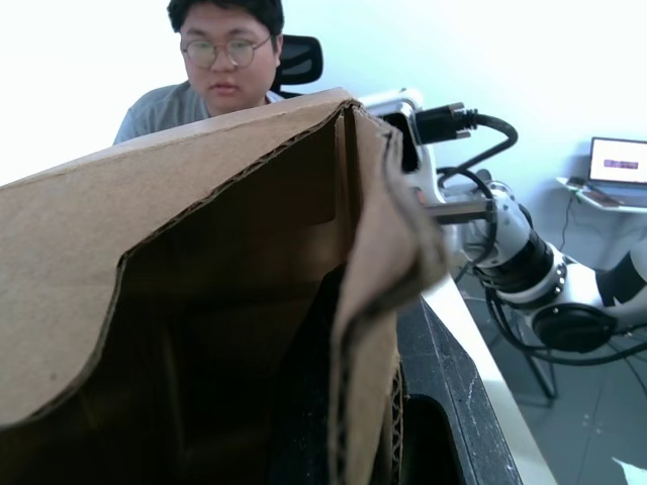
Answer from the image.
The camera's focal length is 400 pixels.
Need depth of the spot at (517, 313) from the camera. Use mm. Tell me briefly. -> The distance between the lens and the spot at (517, 313) is 391 millimetres.
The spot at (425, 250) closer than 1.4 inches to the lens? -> nope
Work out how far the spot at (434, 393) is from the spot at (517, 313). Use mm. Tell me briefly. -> The spot at (434, 393) and the spot at (517, 313) are 377 millimetres apart.
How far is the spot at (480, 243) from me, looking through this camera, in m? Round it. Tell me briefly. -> Measured from the camera, the spot at (480, 243) is 0.32 metres away.
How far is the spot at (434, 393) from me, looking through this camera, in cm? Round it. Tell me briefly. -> The spot at (434, 393) appears at a camera distance of 6 centimetres.
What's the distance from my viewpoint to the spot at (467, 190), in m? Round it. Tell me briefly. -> The range from the camera to the spot at (467, 190) is 0.31 metres.
